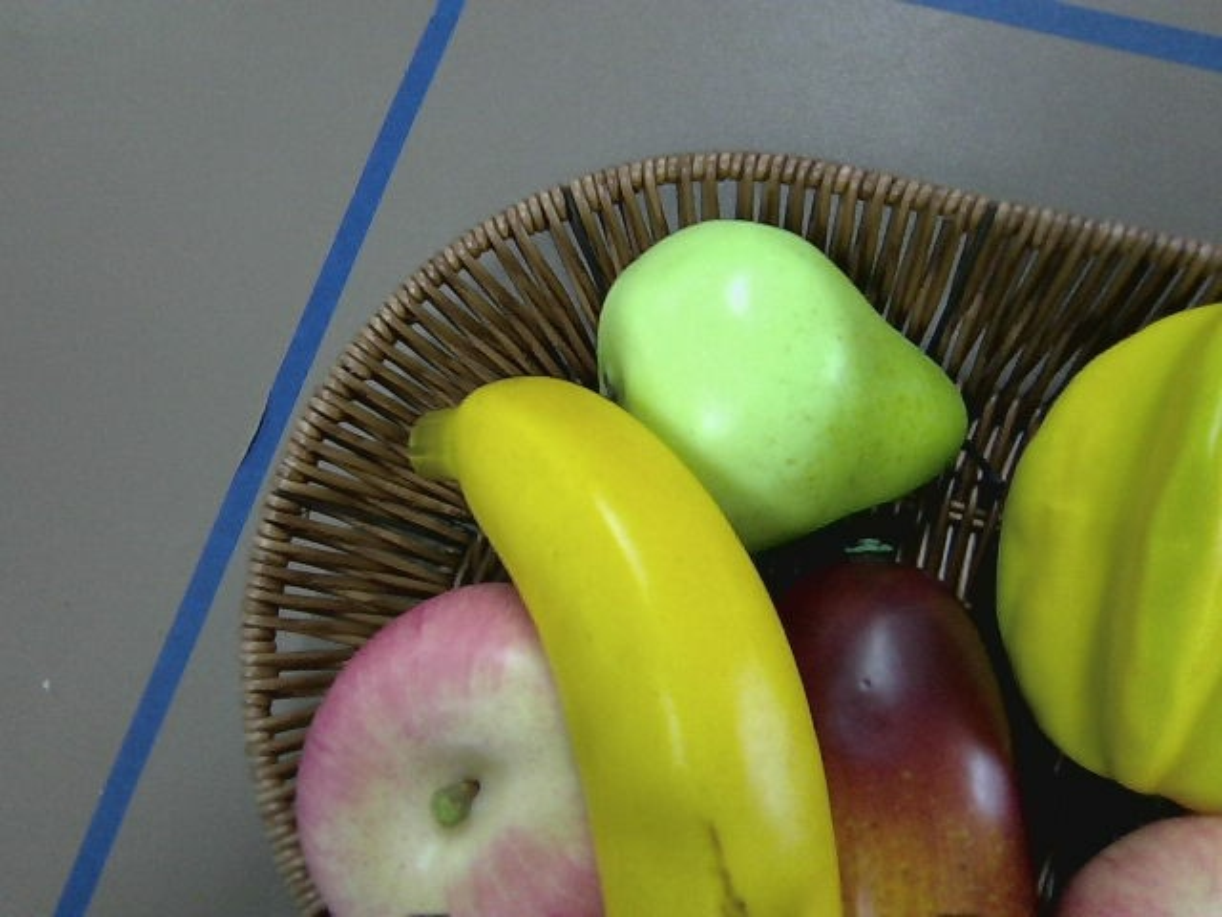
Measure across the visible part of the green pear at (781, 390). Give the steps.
True size ≈ 8.0 cm
Endpoints: (649, 249), (886, 501)
Size in the image = √((886 - 649)² + (501 - 249)²) = 346 px
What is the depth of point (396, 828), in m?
0.174
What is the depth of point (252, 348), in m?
0.285
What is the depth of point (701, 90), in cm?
26.8
